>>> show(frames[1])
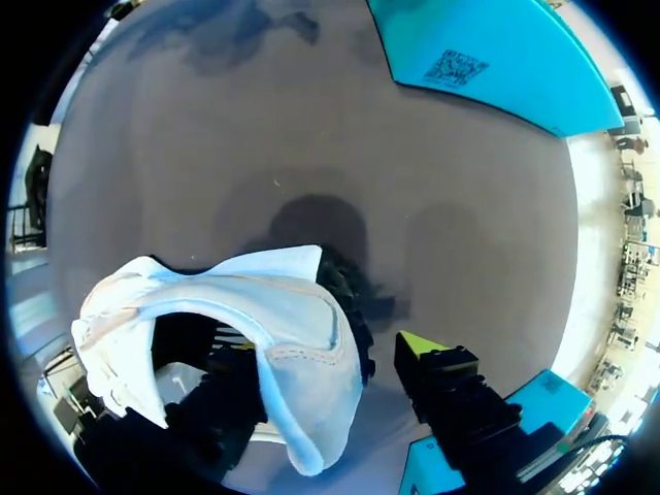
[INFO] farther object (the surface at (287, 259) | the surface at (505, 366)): the surface at (505, 366)
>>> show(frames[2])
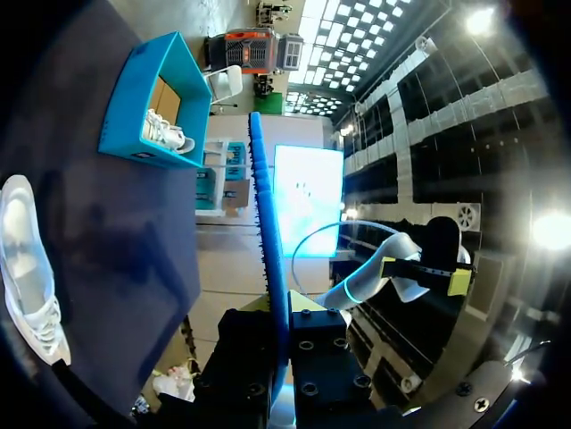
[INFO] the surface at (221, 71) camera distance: 56 in
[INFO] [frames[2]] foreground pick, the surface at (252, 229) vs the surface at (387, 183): the surface at (252, 229)
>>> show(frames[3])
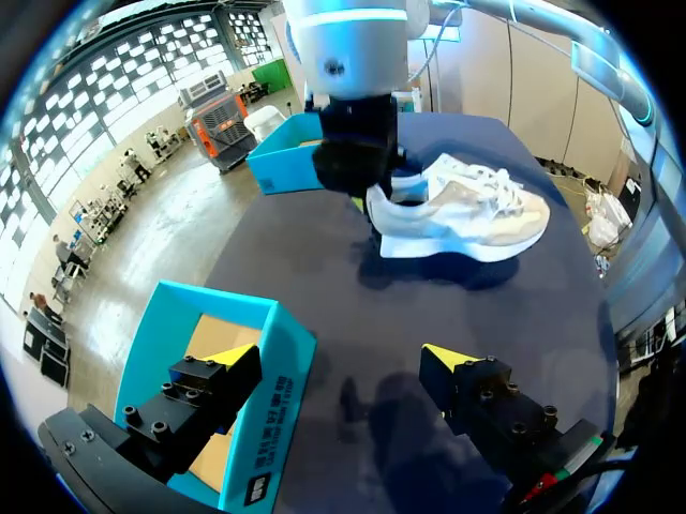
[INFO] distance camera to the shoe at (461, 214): 10 in
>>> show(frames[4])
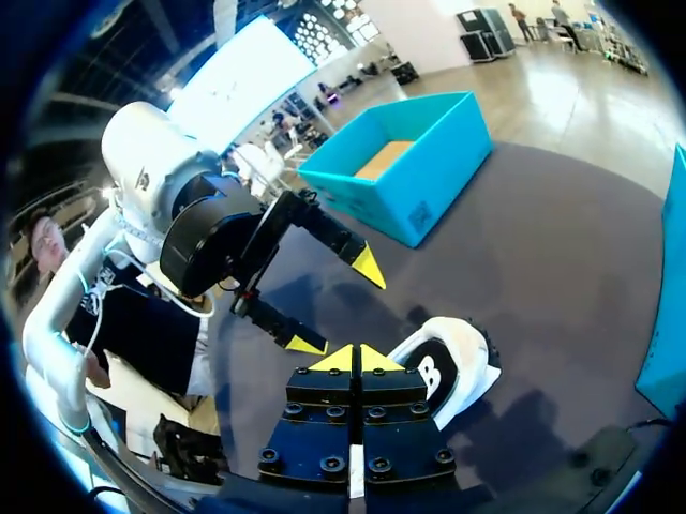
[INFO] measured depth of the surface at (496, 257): 11 in
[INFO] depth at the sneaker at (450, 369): 6 in
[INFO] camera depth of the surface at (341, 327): 14 in
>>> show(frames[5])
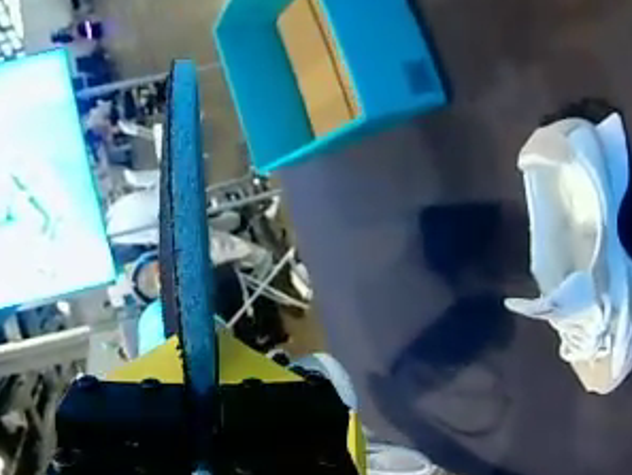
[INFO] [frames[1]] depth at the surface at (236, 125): 5 in
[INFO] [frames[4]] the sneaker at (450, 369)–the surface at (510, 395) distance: 4 in
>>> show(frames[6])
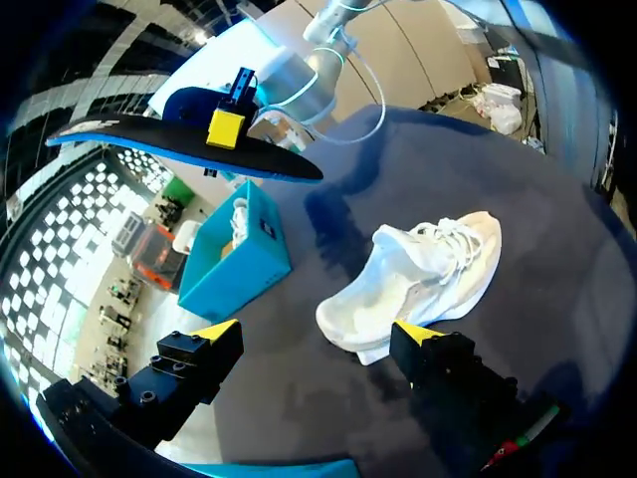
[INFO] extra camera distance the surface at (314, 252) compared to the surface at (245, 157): 14 in
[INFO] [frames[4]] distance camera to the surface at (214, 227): 4 in
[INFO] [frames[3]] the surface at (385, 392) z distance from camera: 11 in
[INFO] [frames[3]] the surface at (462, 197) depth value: 10 in
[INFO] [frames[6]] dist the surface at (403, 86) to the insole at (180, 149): 100 in
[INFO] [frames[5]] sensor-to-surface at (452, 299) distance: 26 in
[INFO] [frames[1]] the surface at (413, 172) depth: 6 in
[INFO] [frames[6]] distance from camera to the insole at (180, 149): 4 in
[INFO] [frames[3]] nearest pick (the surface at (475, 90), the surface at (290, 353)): the surface at (290, 353)
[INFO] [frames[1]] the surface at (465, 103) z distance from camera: 6 in
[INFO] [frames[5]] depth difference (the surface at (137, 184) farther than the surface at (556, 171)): 98 in
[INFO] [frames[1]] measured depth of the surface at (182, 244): 5 in
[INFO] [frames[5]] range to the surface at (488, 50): 18 in
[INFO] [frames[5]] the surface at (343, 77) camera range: 28 in
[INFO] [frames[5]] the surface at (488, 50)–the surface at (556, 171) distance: 7 in
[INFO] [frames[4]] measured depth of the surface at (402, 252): 15 in
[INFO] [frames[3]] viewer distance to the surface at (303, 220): 22 in
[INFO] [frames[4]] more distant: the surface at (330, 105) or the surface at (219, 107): the surface at (330, 105)
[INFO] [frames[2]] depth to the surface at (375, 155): 205 in
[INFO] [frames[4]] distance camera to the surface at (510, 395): 7 in
